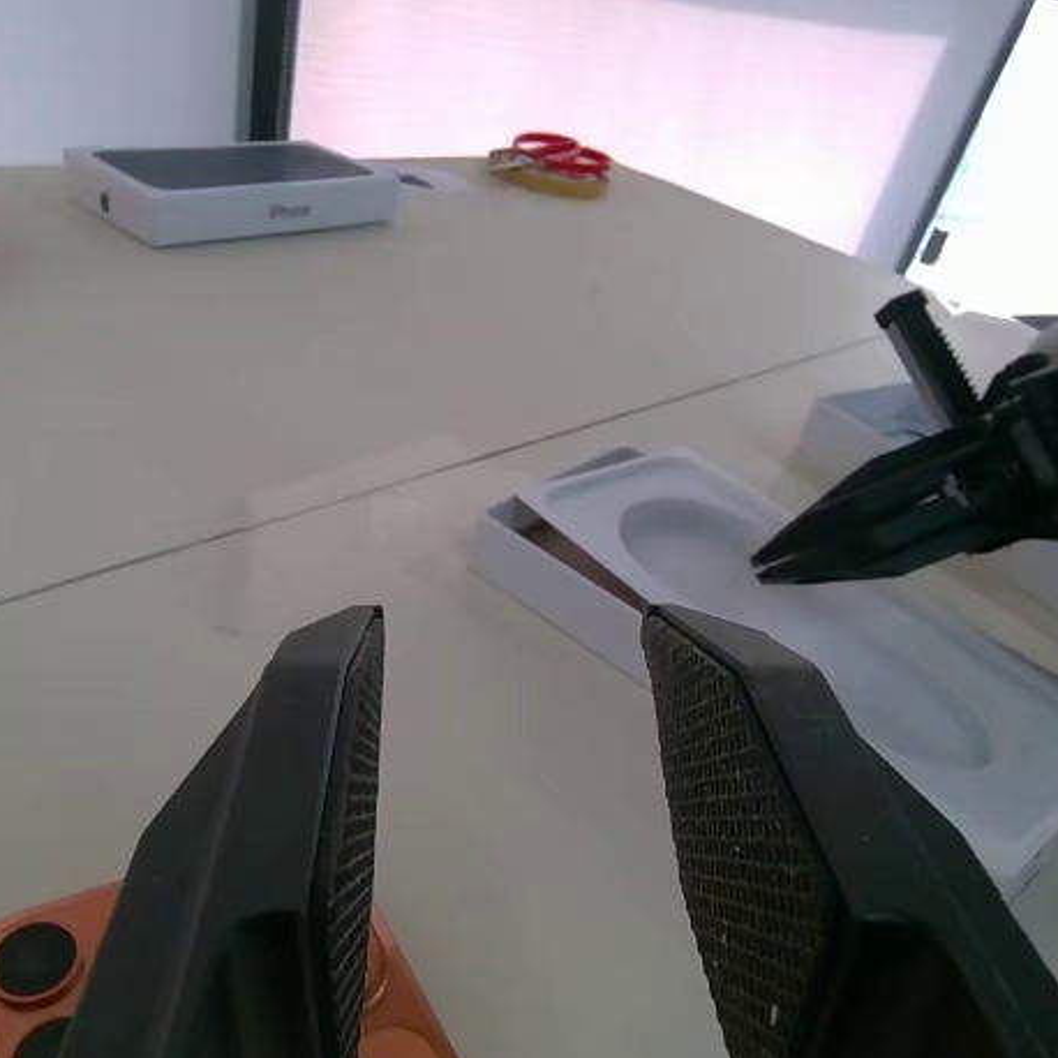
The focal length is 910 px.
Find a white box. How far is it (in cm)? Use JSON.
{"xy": [169, 195], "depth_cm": 49.3}
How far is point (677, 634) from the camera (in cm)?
9.4
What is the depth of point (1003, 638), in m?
0.32
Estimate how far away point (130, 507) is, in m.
0.30
